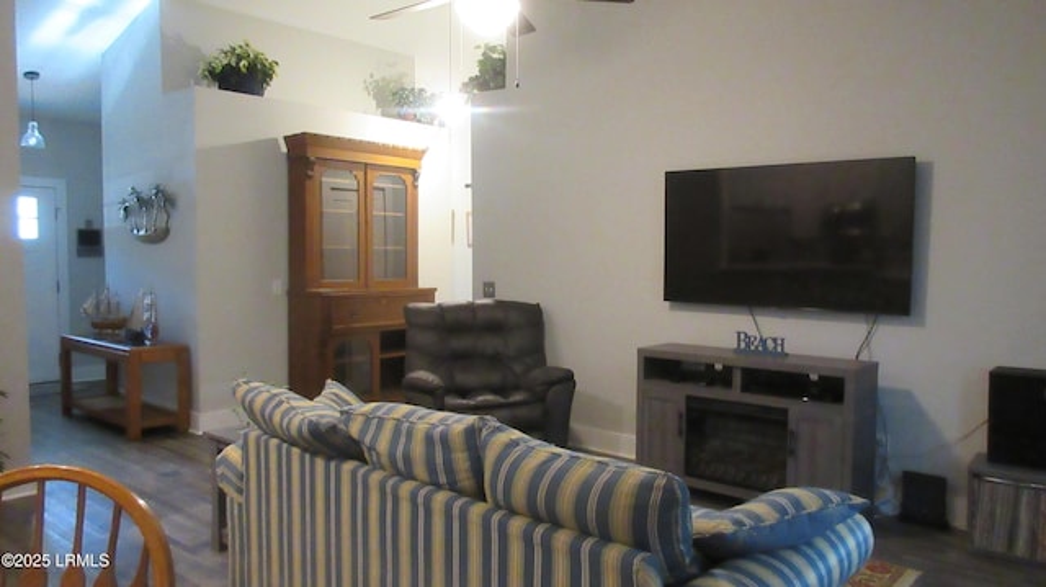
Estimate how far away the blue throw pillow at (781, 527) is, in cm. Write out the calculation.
Edges: (693, 537), (869, 501)
Actual span ≈ 38.6 cm
Apparent span = √((869 - 693)² + (537 - 501)²) = 180 px
Focal length ≈ 730 px
Depth = focal length · actual span / apparent span = 730 · 38.6 / 180 = 156.5 cm
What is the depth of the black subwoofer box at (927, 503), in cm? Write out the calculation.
Edges: (923, 472), (924, 526)
Actual span ≈ 25.9 cm
Apparent span = √((924 - 923)² + (526 - 472)²) = 54 px
Depth = focal length · actual span / apparent span = 730 · 25.9 / 54 = 350.1 cm
